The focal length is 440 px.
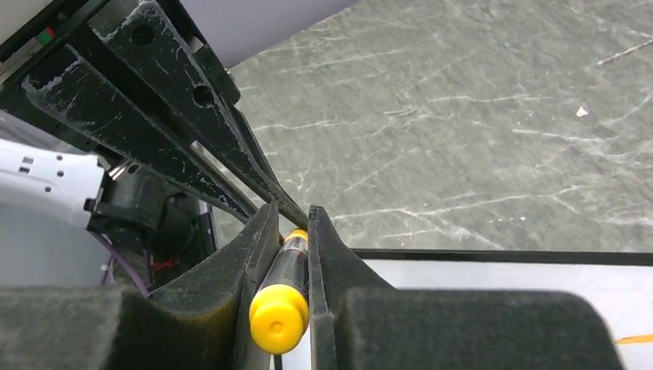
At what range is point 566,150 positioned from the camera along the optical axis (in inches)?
17.67

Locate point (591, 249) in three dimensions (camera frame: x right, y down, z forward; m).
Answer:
(0.239, 0.058, 0.403)

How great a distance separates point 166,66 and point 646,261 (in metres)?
0.25

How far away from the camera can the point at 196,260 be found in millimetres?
527

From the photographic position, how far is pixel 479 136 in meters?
0.49

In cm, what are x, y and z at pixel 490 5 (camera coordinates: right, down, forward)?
(21.5, -23.6, 56.3)

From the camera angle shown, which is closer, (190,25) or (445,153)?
(190,25)

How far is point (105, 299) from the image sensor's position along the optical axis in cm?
3.4

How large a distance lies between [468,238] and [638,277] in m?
0.21

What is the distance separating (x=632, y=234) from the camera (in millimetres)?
398

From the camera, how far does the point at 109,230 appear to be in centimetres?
43.3

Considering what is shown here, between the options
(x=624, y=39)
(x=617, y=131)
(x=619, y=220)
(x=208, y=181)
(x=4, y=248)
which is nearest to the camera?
(x=208, y=181)

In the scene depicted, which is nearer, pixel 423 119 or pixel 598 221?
pixel 598 221

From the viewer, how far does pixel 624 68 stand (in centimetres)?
46.7

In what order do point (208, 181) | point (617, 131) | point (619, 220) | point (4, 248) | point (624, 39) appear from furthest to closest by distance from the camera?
point (4, 248) → point (624, 39) → point (617, 131) → point (619, 220) → point (208, 181)

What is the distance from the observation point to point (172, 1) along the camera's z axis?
0.17 meters

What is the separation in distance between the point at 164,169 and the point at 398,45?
18.95 inches

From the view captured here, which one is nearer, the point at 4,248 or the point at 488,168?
the point at 488,168

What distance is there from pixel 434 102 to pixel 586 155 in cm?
17.0

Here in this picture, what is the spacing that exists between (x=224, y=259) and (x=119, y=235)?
39.8 cm

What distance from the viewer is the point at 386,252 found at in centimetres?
26.8

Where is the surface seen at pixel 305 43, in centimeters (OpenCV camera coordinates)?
(-3.2, -21.5, 64.6)

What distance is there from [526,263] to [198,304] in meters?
0.22
